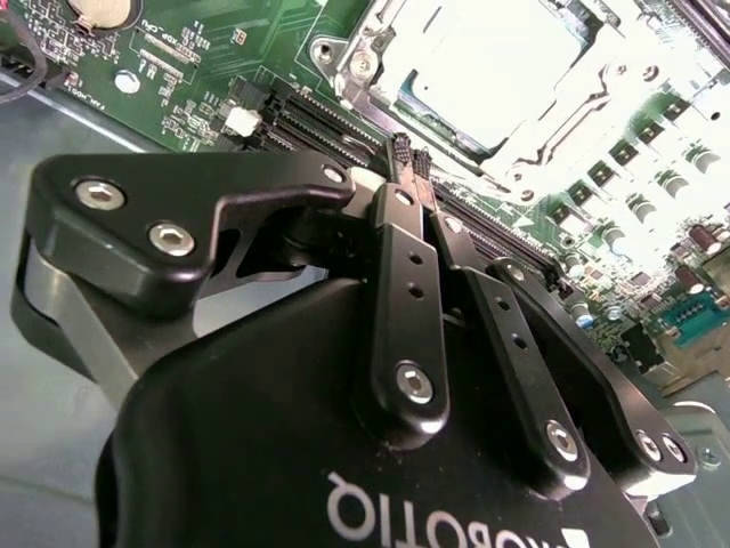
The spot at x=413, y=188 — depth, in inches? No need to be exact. 6 in.
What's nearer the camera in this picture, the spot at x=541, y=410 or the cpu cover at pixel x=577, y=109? The spot at x=541, y=410.
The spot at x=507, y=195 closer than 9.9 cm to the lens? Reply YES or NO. NO.
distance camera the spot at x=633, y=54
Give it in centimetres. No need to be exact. 14 cm.
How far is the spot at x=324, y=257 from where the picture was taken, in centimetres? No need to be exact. 12 cm.
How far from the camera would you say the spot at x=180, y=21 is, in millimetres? 144 mm.
